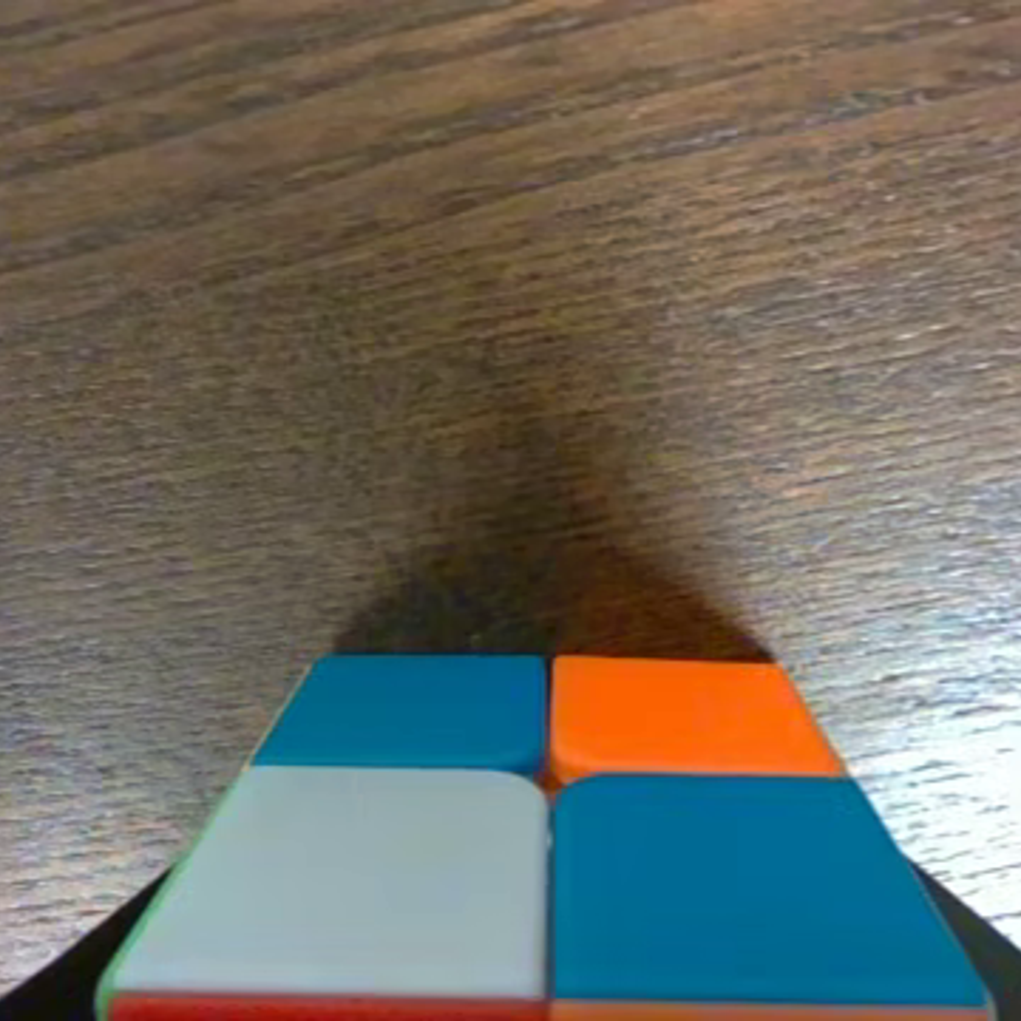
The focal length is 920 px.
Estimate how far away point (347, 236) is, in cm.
9.0
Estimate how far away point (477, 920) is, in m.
0.060
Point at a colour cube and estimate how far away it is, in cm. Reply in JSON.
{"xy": [406, 889], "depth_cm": 6.3}
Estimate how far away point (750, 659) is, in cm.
9.9
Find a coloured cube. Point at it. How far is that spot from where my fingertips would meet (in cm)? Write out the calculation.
Where the fingertips would meet: pixel (545, 845), depth ≈ 9.5 cm
Coloured cube: pixel (741, 908), depth ≈ 6.1 cm
Forward = object depth - fingertip depth = 6.1 - 9.5 = -3.4 cm
Right of the fingertips ≈ 1.3 cm
Down from the fingertips ≈ -0.8 cm
Total distance = √(forward² + right² + down²) = √((-3.4)² + 1.3² + (-0.8)²) = 3.7 cm
